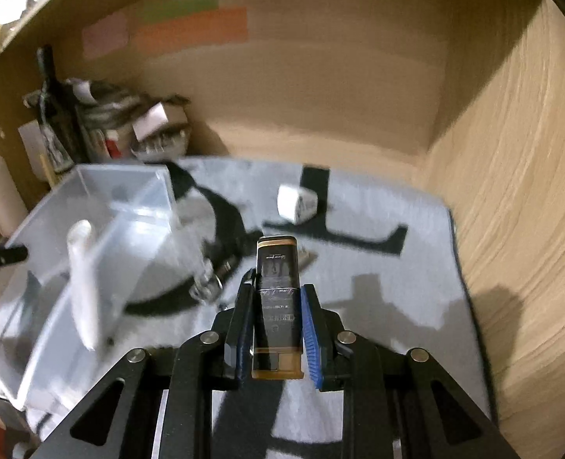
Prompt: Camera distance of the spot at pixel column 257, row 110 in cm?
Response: 36.6 centimetres

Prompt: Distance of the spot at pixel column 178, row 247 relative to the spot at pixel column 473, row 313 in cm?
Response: 33.0 centimetres

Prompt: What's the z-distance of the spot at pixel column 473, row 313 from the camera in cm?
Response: 18.4 centimetres

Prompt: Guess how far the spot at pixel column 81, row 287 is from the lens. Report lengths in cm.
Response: 16.1 centimetres

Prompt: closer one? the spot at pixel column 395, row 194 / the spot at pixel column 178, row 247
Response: The spot at pixel column 178, row 247

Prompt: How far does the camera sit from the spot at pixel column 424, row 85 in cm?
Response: 27.9 centimetres

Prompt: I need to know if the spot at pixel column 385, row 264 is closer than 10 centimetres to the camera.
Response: No

